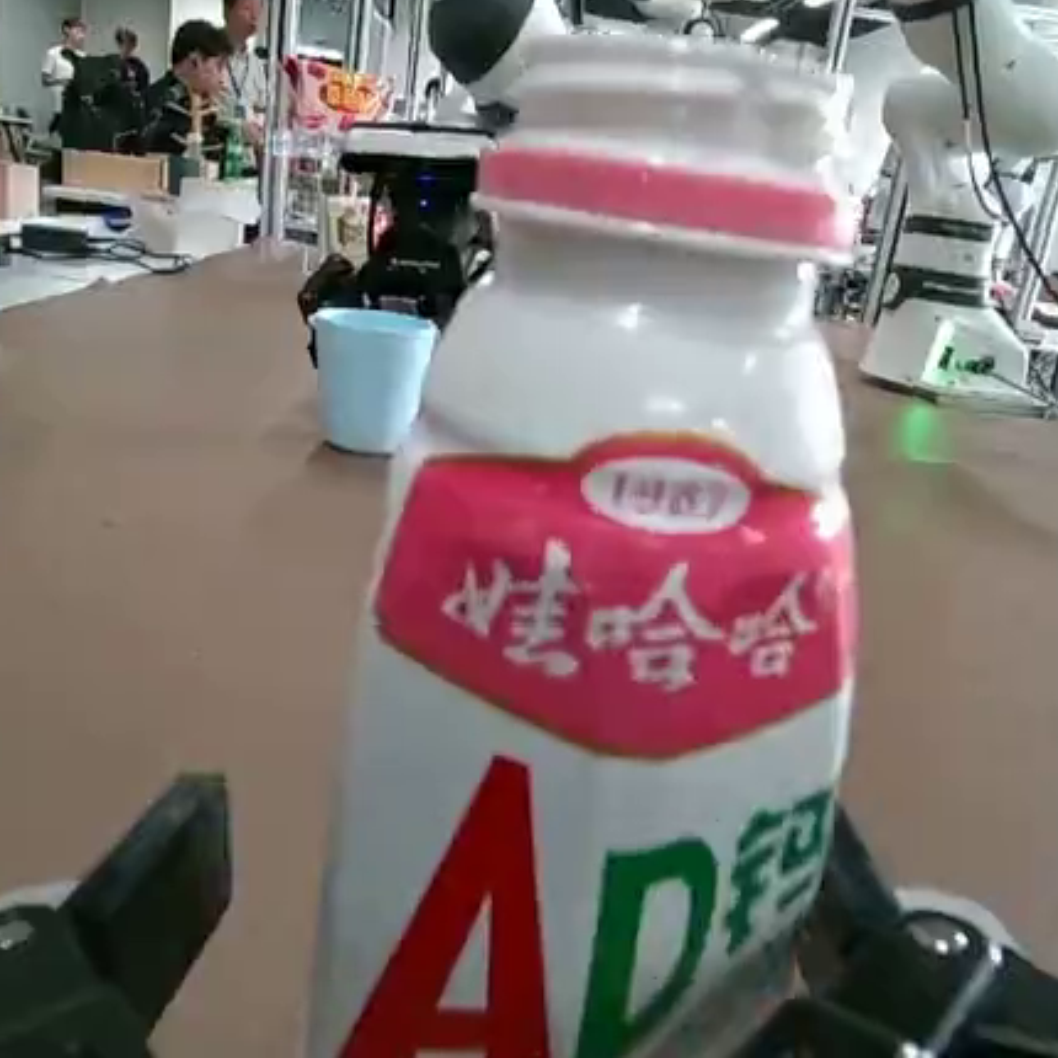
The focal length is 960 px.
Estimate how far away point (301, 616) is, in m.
0.39
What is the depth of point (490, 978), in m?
0.10
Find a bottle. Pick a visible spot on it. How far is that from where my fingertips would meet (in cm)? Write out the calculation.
Where the fingertips would meet: at (512, 790), depth ≈ 15.6 cm
Bottle: at (604, 665), depth ≈ 8.9 cm
Ahead = object depth - fingertip depth = 8.9 - 15.6 = -6.7 cm
Right of the fingertips ≈ 1.2 cm
Down from the fingertips ≈ -3.3 cm
Distance = sqrt(ahead^2 + right^2 + down^2) = sqrt((-6.7)^2 + 1.2^2 + (-3.3)^2) = 7.6 cm
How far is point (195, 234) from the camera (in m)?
1.54
